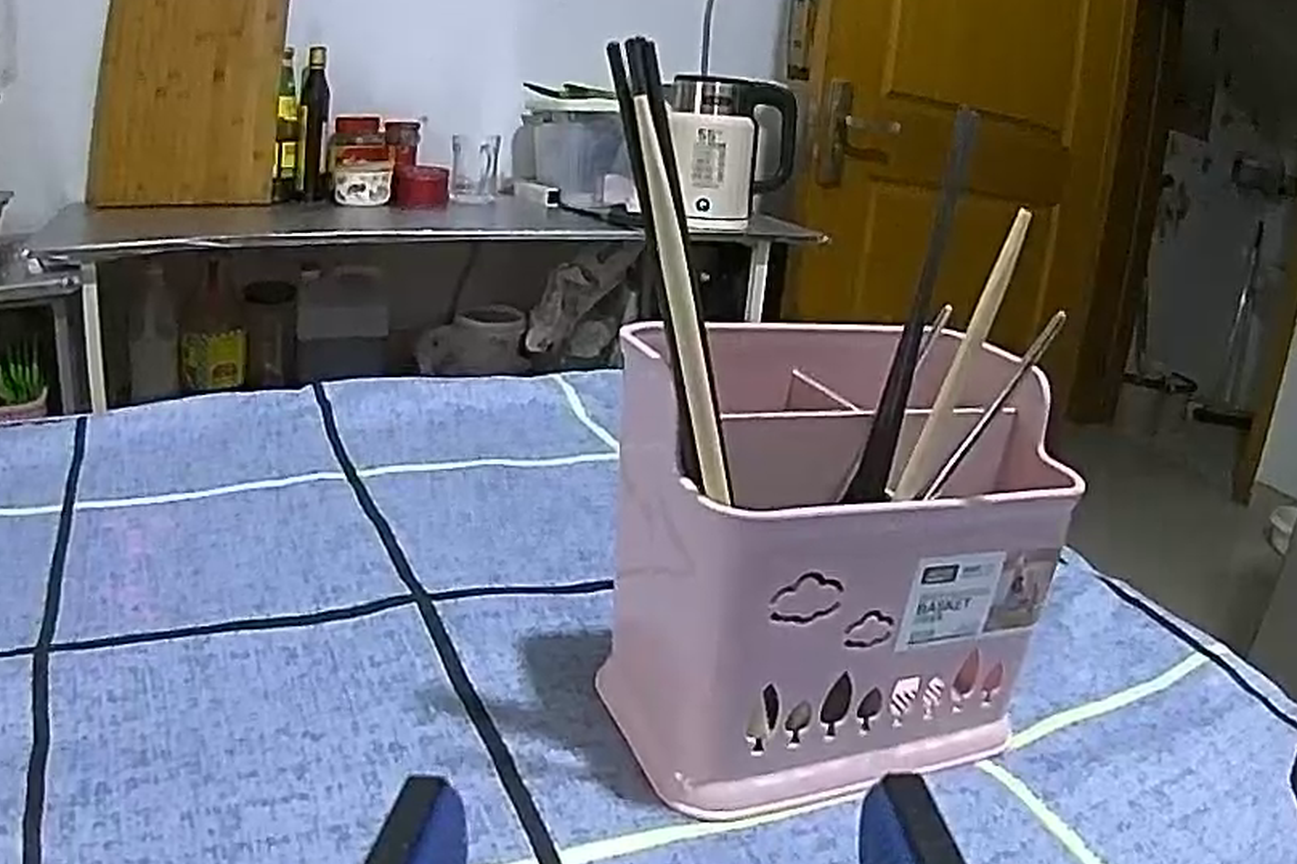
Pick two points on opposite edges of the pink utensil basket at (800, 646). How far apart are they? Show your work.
True size ≈ 15.2 cm
Edges: (616, 558), (1047, 590)
Size in the image = √((1047 − 616)² + (590 − 558)²) = 432 px
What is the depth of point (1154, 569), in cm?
223.0
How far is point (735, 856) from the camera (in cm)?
29.5
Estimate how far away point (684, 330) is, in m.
0.258
